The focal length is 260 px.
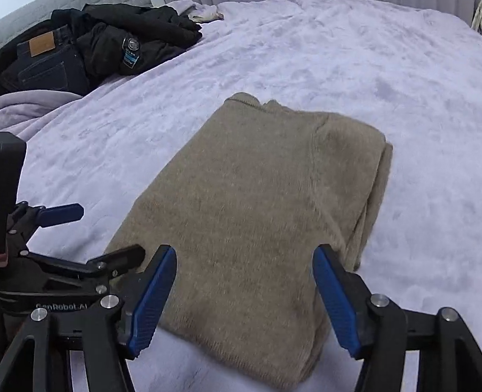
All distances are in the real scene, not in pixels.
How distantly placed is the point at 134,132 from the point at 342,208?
352mm

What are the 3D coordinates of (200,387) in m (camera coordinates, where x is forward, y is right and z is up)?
(0.140, -0.027, -0.130)

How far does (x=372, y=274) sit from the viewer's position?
0.571 ft

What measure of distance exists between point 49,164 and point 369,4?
4.111 feet

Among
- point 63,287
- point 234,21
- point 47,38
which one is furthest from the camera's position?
point 234,21

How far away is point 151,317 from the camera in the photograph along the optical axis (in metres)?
0.081

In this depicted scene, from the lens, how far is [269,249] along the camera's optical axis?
0.619 ft

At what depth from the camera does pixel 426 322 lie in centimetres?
6.3

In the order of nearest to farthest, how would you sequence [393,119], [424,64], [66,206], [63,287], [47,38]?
1. [63,287]
2. [66,206]
3. [393,119]
4. [424,64]
5. [47,38]

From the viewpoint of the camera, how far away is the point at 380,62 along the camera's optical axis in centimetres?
39.6

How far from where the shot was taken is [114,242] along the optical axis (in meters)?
0.216

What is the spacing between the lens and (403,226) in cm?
19.5

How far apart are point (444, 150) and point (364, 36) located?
0.448 metres

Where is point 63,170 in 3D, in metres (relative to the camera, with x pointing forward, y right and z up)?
(0.379, -0.313, 0.042)

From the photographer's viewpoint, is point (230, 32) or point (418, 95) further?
point (230, 32)

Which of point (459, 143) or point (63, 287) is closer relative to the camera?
point (63, 287)

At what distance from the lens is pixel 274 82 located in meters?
0.415

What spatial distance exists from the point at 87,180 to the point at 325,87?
0.392 m

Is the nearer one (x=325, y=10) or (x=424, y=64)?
(x=424, y=64)

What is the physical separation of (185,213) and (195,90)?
1.002 ft

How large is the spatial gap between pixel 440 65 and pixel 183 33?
2.226 feet

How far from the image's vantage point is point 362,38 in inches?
19.92

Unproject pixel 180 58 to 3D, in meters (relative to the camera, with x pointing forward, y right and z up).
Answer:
(0.617, -0.165, 0.369)
